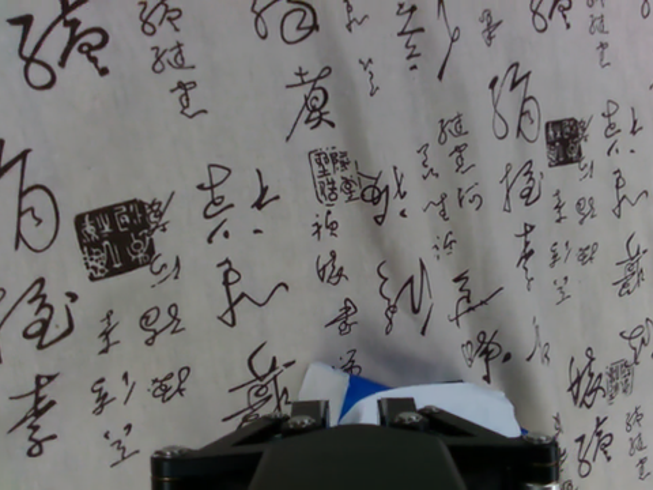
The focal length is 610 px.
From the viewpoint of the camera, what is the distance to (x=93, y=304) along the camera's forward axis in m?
0.28

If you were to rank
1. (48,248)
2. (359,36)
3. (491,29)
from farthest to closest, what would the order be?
(491,29)
(359,36)
(48,248)

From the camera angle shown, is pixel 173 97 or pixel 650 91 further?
pixel 650 91

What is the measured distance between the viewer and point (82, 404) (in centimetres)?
28.1

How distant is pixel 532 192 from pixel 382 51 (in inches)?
5.41

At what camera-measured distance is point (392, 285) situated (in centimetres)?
34.8

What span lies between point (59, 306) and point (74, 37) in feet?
0.38

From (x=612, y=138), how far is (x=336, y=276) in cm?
23.6

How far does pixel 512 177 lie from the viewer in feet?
1.27

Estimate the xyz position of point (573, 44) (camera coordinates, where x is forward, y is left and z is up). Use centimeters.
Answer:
(40.6, -16.5, 13.4)

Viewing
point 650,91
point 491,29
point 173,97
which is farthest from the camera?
point 650,91

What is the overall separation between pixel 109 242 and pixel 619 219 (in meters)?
0.34

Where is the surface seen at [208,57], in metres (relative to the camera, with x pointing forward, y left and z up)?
(0.298, 0.056, 0.089)

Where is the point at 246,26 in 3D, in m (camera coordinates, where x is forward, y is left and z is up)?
(0.306, 0.039, 0.107)

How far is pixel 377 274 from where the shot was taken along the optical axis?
34.4 centimetres

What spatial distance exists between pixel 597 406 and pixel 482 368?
11.4cm

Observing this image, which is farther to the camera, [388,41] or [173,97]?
[388,41]

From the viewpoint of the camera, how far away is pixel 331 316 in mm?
333

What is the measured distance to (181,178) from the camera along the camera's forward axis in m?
0.29

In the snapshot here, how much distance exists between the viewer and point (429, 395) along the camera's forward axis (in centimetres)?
31.9

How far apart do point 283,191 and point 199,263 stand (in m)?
0.06

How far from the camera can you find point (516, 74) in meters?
0.39
